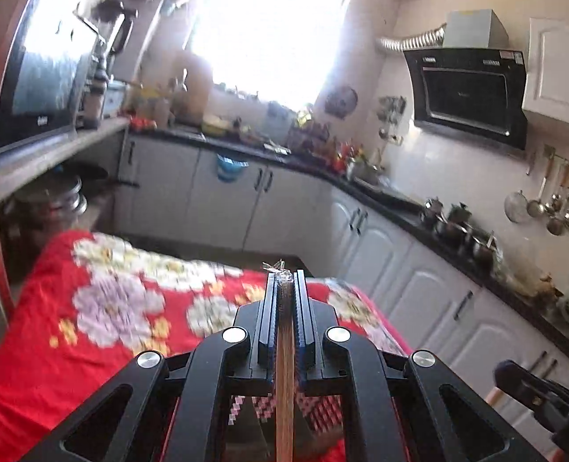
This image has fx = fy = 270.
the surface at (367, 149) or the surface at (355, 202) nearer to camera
the surface at (355, 202)
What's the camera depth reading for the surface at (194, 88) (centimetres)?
Roughly 169 cm.
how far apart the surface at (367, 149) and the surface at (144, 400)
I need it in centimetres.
approx 240 cm
